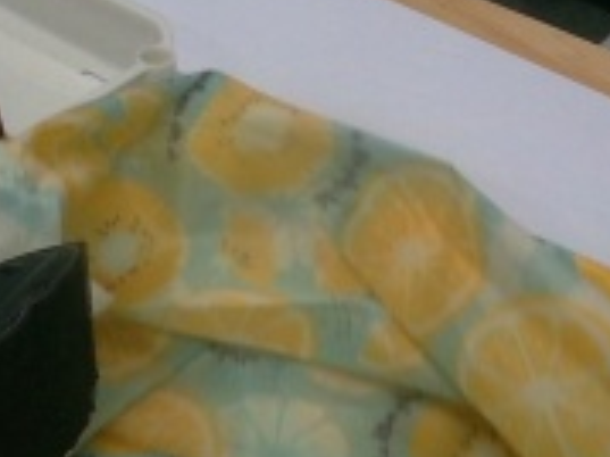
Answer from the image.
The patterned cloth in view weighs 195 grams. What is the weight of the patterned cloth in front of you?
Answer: The patterned cloth weighs 195 grams.
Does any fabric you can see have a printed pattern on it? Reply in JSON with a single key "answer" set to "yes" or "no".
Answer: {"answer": "yes"}
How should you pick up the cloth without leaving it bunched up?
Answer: Pinch it gently by an edge or corner and lift slowly so that it hangs loose and the creases fall out.
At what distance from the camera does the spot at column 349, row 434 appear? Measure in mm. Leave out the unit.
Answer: 224
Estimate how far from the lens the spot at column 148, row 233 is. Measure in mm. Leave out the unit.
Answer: 242
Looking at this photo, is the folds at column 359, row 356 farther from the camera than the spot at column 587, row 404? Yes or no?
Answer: yes
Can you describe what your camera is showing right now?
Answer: A creased light teal cloth printed with yellow and orange fruit slices lies on a white surface, with part of a white plastic tray-like object at the top left and something dark at the left edge.
